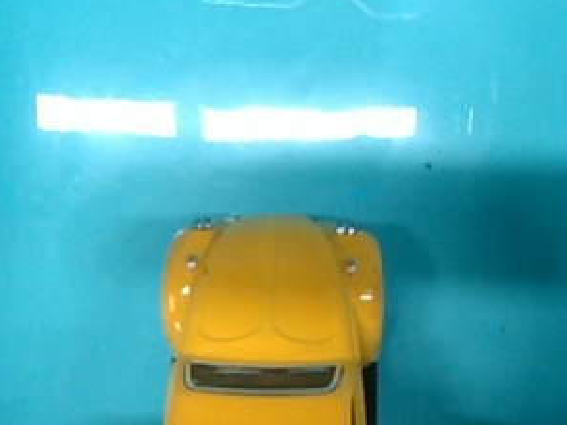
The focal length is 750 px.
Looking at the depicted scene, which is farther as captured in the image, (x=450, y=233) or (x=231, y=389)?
(x=450, y=233)

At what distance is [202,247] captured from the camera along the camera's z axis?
0.502ft

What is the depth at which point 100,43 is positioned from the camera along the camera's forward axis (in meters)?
0.191

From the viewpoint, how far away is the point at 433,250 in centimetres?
18.6

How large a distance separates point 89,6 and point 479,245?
115mm

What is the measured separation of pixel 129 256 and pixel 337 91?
0.223 ft

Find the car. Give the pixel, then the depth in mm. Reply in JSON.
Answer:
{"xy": [268, 422], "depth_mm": 133}

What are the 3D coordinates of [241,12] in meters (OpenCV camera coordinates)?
(-0.010, -0.050, 0.187)

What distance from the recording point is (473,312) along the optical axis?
0.611 ft

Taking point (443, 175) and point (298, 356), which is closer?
point (298, 356)

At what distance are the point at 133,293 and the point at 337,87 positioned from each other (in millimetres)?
74

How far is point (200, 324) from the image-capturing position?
0.460ft

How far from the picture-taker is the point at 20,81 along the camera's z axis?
0.194 metres

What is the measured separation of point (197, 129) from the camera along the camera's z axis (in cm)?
19.0

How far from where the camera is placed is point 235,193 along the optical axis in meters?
0.190

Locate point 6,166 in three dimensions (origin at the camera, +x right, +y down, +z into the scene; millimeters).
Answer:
(-72, -12, 196)

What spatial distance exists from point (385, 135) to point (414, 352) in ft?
0.182
